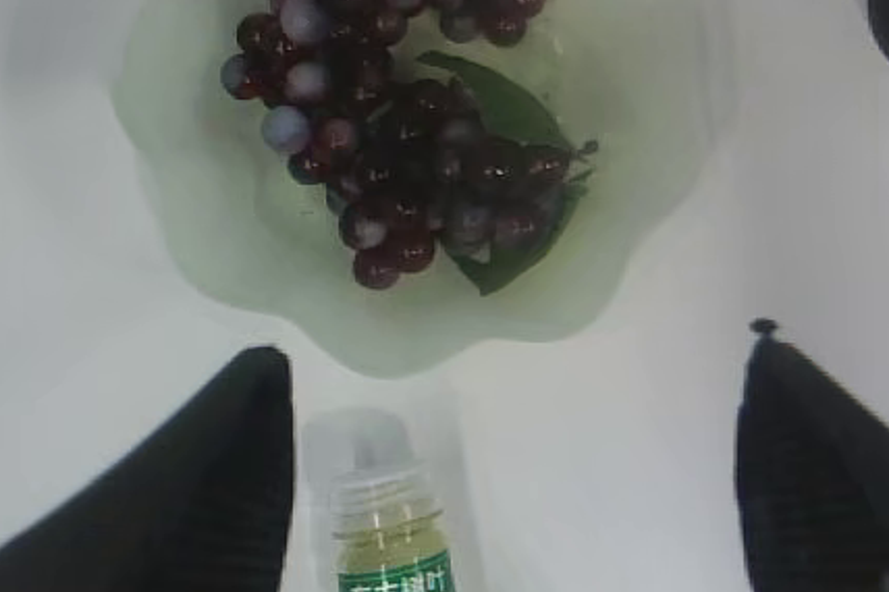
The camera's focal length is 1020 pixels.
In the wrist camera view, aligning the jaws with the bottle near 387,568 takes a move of 4.1 centimetres left and 18.8 centimetres down.
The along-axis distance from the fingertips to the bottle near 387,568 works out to 17.7 centimetres.
